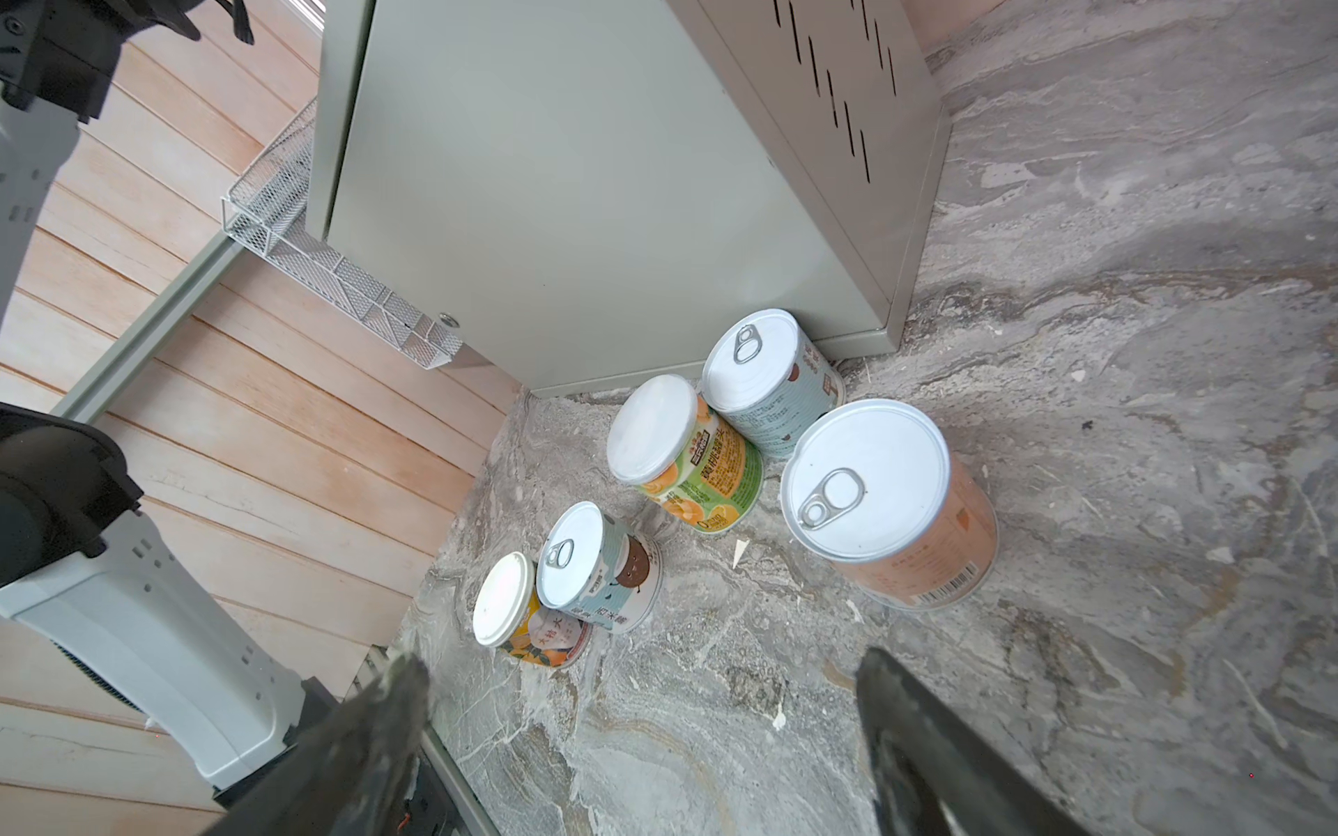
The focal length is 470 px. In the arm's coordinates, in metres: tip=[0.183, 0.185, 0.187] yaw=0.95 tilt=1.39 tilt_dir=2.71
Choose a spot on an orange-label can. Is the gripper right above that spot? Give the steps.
Orange-label can: pixel (507, 601)
Going straight down, the gripper lands at: (957, 808)
Error right in the image ≈ -0.228 m
Error up in the image ≈ 0.135 m
Image right, in the arm's axes = (cos(yaw), sin(yaw)) = (cos(0.95), sin(0.95)) = (0.582, 0.813)
Image up, in the arm's axes = (-sin(yaw), cos(yaw)) = (-0.813, 0.582)
Move = error right * image right + error up * image up = -0.228 * (0.582, 0.813) + 0.135 * (-0.813, 0.582) = (-0.242, -0.107) m
Goal = tip + move = (0.183, 0.185) + (-0.242, -0.107) = (-0.059, 0.078) m
Distance to move = sqrt((-0.242)^2 + (-0.107)^2) = 0.265 m
Lined up (within 0.02 m)? 0.265 >= 0.02, so no
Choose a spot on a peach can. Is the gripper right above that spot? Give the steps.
Peach can: pixel (868, 478)
Going straight down, the gripper lands at: (957, 808)
Error right in the image ≈ 0.033 m (measured in the arm's xy plane; from this camera angle, the point appears left of the landing spot)
Error up in the image ≈ 0.098 m
Image right, in the arm's axes = (cos(yaw), sin(yaw)) = (cos(0.95), sin(0.95)) = (0.582, 0.813)
Image up, in the arm's axes = (-sin(yaw), cos(yaw)) = (-0.813, 0.582)
Move = error right * image right + error up * image up = 0.033 * (0.582, 0.813) + 0.098 * (-0.813, 0.582) = (-0.060, 0.084) m
Goal = tip + move = (0.183, 0.185) + (-0.060, 0.084) = (0.123, 0.269) m
Distance to move = sqrt((-0.060)^2 + 0.084^2) = 0.103 m
Lined up (within 0.02 m)? 0.103 >= 0.02, so no
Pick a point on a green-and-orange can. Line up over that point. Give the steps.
Green-and-orange can: pixel (659, 434)
Going straight down, the gripper lands at: (957, 808)
Error right in the image ≈ -0.063 m
Error up in the image ≈ 0.174 m
Image right, in the arm's axes = (cos(yaw), sin(yaw)) = (cos(0.95), sin(0.95)) = (0.582, 0.813)
Image up, in the arm's axes = (-sin(yaw), cos(yaw)) = (-0.813, 0.582)
Move = error right * image right + error up * image up = -0.063 * (0.582, 0.813) + 0.174 * (-0.813, 0.582) = (-0.178, 0.050) m
Goal = tip + move = (0.183, 0.185) + (-0.178, 0.050) = (0.005, 0.235) m
Distance to move = sqrt((-0.178)^2 + 0.050^2) = 0.185 m
Lined up already (within 0.02 m)? 0.185 >= 0.02, so no
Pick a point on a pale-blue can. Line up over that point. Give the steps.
Pale-blue can: pixel (579, 558)
Going straight down, the gripper lands at: (957, 808)
Error right in the image ≈ -0.165 m
Error up in the image ≈ 0.146 m
Image right, in the arm's axes = (cos(yaw), sin(yaw)) = (cos(0.95), sin(0.95)) = (0.582, 0.813)
Image up, in the arm's axes = (-sin(yaw), cos(yaw)) = (-0.813, 0.582)
Move = error right * image right + error up * image up = -0.165 * (0.582, 0.813) + 0.146 * (-0.813, 0.582) = (-0.215, -0.049) m
Goal = tip + move = (0.183, 0.185) + (-0.215, -0.049) = (-0.032, 0.136) m
Distance to move = sqrt((-0.215)^2 + (-0.049)^2) = 0.221 m
Lined up already (within 0.02 m)? 0.221 >= 0.02, so no
